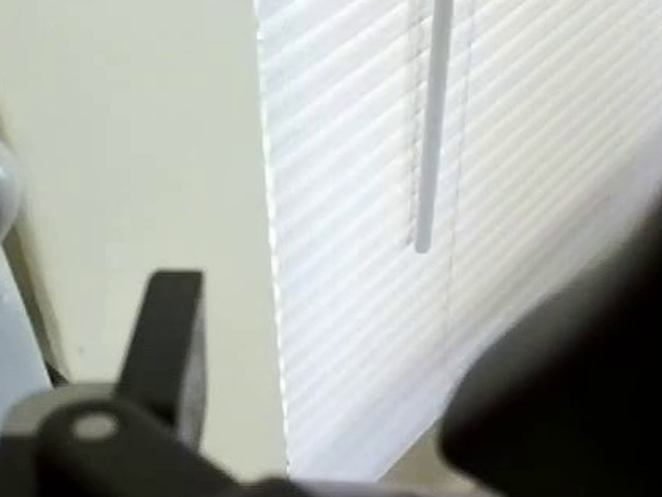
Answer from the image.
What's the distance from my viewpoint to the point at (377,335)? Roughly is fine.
0.74 metres
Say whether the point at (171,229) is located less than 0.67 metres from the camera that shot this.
yes
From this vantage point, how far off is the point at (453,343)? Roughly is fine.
0.85 metres
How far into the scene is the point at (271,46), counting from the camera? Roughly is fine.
0.50 metres
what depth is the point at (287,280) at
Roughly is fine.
0.62 metres
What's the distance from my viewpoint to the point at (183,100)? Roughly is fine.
0.32 metres
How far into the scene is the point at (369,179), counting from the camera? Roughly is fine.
0.63 metres
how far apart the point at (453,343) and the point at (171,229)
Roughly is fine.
0.53 metres
